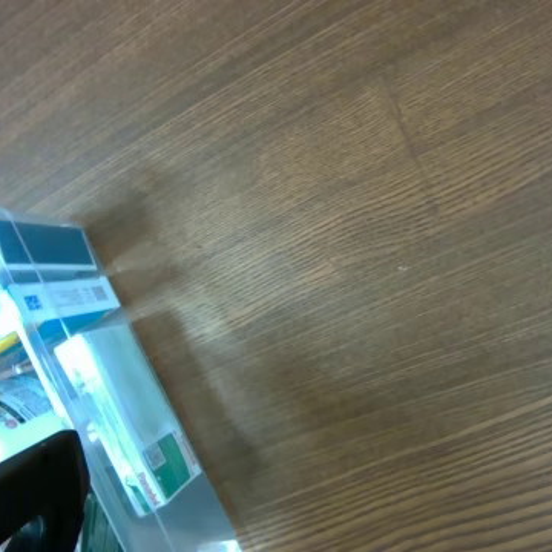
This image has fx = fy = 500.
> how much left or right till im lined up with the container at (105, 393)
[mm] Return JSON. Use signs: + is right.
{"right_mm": -145}
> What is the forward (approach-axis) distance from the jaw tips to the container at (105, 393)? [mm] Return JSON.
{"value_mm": 175}
